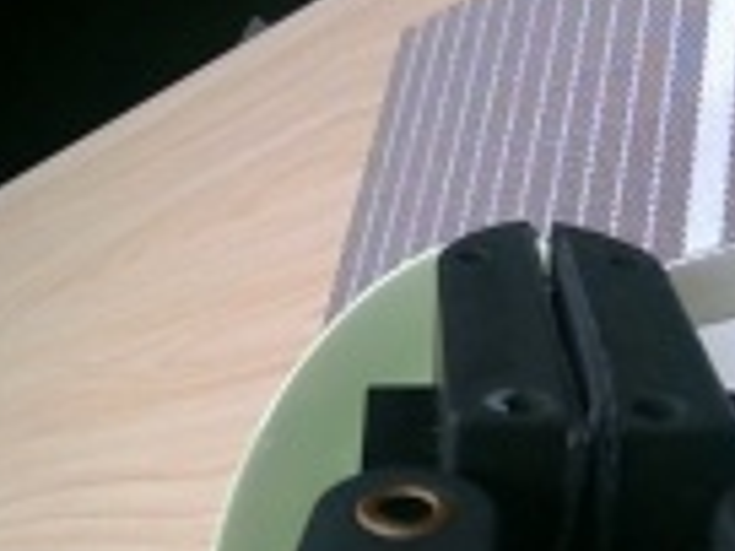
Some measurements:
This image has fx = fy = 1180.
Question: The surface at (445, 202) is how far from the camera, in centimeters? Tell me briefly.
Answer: The surface at (445, 202) lies at roughly 38.9 cm from the camera.

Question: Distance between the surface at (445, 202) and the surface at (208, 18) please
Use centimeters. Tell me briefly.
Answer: The straight-line distance between the surface at (445, 202) and the surface at (208, 18) is 143.5 cm.

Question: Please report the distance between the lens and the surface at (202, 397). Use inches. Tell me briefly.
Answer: The camera sees the surface at (202, 397) at a depth of 17.9 in.

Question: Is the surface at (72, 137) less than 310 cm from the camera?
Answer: Yes

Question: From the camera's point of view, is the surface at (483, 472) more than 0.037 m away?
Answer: Yes

